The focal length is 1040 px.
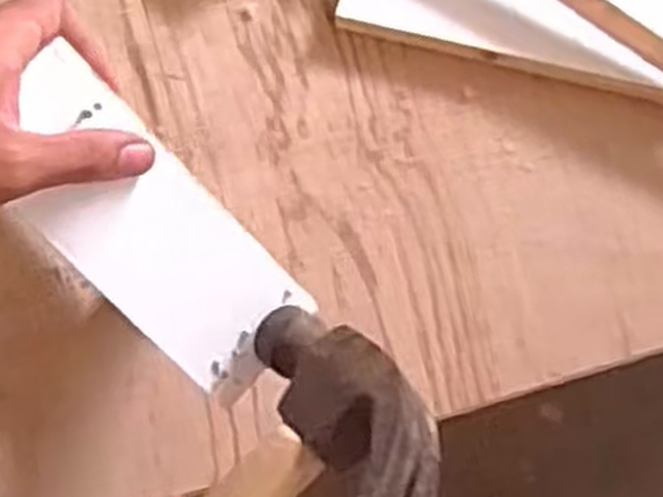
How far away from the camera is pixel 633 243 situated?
2.048 ft

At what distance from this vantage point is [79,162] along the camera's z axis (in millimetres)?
409

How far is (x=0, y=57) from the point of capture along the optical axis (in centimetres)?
39.5

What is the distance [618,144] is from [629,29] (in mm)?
72

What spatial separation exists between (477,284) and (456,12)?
0.577 ft

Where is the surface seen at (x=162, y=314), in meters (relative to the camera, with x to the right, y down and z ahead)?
(-0.073, 0.028, 0.458)

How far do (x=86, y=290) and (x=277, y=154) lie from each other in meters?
0.141

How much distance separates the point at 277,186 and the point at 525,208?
0.153 meters

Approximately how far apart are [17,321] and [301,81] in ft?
0.744

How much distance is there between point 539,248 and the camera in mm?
628

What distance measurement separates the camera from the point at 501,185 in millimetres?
642

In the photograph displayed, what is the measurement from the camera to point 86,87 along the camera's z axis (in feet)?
1.419

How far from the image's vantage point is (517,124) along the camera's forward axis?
2.130 feet

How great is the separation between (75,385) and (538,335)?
26.8 centimetres

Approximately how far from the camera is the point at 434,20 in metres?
0.661

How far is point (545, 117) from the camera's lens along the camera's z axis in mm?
648

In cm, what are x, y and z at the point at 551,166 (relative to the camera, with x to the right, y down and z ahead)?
(13.6, -5.1, 64.2)

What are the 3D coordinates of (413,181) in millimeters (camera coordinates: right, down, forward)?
(51, -42, 646)
